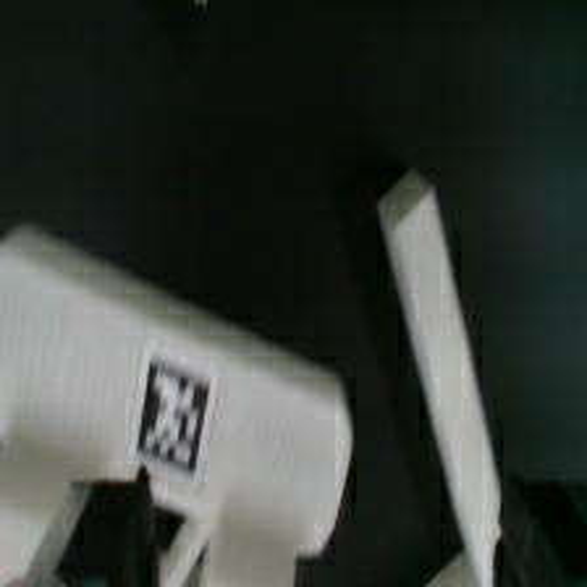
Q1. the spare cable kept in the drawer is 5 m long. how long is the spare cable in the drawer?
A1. the spare cable is 5 m long.

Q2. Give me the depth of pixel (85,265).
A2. approx. 14.0 centimeters

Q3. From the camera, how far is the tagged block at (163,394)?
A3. approx. 14.4 centimeters

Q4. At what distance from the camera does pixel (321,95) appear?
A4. approx. 21.8 centimeters

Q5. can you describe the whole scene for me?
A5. it's a blurry close-up of pale, white-looking pieces against a very dark background. a chunky one on the left has a square-patterned black and white marker on it, and a long thin bar slants down the right side. some dark parts, maybe the gripper's, poke in along the bottom edge.

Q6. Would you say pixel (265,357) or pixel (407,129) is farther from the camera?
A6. pixel (407,129)

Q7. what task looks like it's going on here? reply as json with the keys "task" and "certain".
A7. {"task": "possibly handling or positioning pale parts on a dark surface", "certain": false}

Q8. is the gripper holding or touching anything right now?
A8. it's hard to tell, since the dark parts at the bottom edge sit right by the pale pieces but no clear grip is visible.

